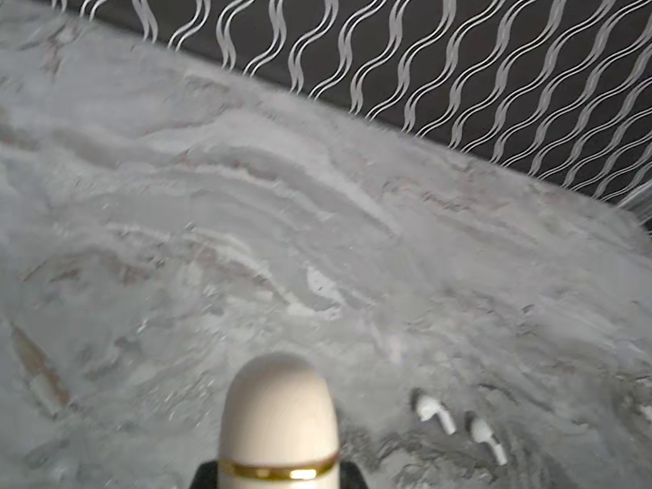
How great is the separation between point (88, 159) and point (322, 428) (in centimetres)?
26.8

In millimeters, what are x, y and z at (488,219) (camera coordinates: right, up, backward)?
(181, 27, -504)

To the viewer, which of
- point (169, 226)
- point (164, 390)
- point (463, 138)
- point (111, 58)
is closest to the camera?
point (164, 390)

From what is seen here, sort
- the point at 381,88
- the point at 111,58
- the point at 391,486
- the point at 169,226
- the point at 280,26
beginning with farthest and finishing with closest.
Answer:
the point at 381,88 > the point at 280,26 > the point at 111,58 > the point at 169,226 > the point at 391,486

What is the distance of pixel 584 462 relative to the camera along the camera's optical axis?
0.36 meters

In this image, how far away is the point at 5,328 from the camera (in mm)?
195

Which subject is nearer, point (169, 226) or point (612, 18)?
point (169, 226)

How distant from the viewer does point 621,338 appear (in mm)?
498

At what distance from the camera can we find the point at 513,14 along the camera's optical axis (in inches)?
19.37

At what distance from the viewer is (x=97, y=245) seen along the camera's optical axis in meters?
0.24

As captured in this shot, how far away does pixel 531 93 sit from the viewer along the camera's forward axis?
1.905ft

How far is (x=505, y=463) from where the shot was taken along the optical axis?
1.026 feet

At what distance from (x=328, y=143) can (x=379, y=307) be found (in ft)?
0.58

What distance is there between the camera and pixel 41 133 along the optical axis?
26.6 cm

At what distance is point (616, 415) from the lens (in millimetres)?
413

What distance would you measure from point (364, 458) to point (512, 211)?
388mm

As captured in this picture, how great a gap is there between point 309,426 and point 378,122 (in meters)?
0.47

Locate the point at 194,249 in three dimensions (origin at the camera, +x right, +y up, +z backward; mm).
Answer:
(-90, -3, -278)

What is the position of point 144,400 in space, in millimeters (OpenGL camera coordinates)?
(-95, -76, -211)

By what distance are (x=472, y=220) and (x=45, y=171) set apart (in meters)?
0.41

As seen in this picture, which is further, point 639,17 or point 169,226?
point 639,17

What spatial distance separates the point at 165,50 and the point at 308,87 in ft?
0.56

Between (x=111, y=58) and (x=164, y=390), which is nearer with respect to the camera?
(x=164, y=390)
